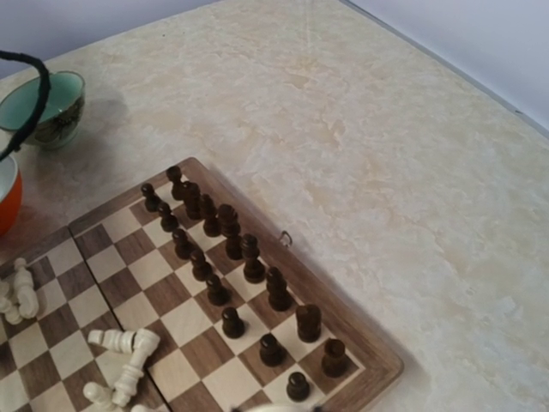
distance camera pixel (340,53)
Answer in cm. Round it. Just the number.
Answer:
61
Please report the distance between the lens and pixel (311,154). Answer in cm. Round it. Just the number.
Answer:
47
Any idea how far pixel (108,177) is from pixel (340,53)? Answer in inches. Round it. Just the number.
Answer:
14
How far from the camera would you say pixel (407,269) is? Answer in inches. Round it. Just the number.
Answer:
14
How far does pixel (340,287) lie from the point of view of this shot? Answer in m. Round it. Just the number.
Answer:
0.35
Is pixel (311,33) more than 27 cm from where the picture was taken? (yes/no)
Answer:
Yes.
